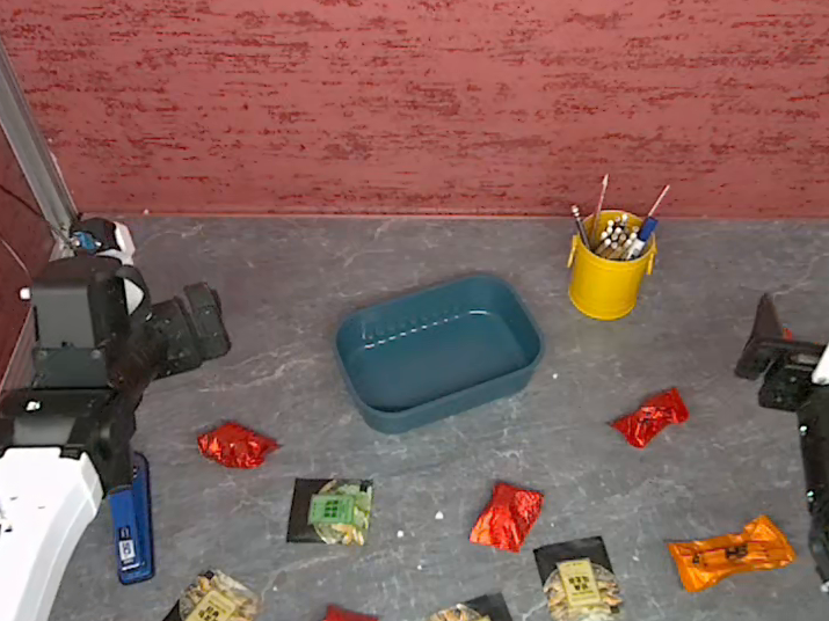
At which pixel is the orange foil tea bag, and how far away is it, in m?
(697, 563), 0.883 m
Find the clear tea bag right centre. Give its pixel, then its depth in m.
(580, 586), 0.889 m
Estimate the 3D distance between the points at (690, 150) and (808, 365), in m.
0.56
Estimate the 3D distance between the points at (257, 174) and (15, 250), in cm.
34.5
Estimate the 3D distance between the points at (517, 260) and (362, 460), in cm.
38.4
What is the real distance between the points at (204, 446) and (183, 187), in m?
0.43
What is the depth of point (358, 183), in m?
1.23
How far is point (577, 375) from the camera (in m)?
1.07
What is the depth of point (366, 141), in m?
1.17
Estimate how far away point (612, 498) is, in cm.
96.1
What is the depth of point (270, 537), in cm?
93.0
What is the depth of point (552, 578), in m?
0.90
